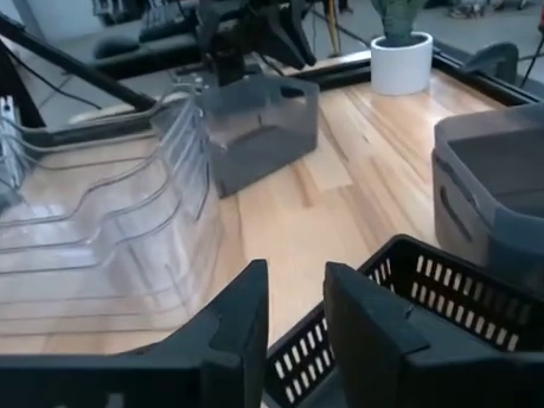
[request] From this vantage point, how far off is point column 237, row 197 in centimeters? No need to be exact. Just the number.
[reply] 46
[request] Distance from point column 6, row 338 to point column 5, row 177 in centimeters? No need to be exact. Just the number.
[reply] 21
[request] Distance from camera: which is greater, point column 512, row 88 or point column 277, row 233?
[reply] point column 512, row 88
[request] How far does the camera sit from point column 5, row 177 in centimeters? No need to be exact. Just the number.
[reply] 45
